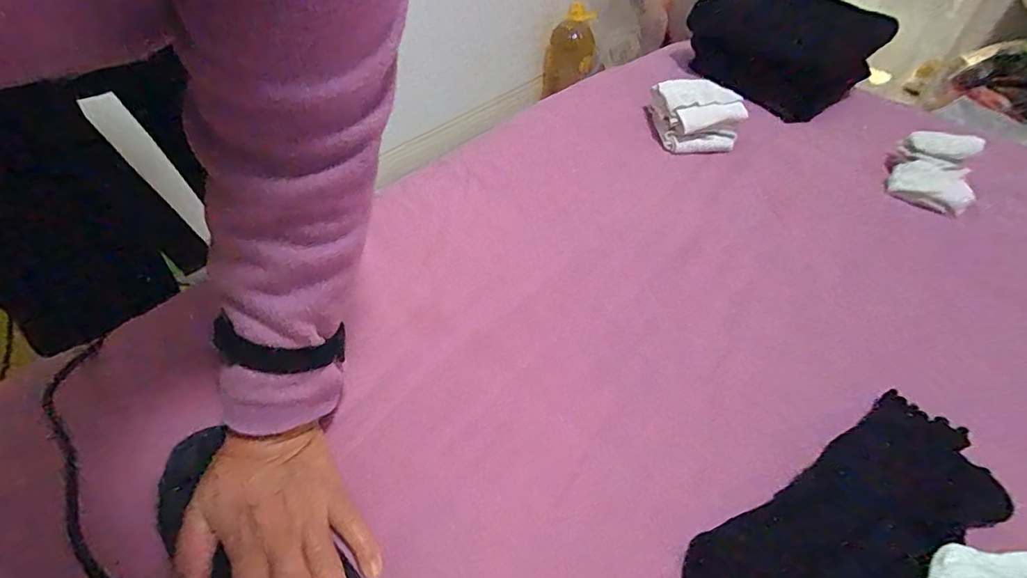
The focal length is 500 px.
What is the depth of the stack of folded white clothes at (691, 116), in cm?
70.2
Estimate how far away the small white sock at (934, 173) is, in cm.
64.7
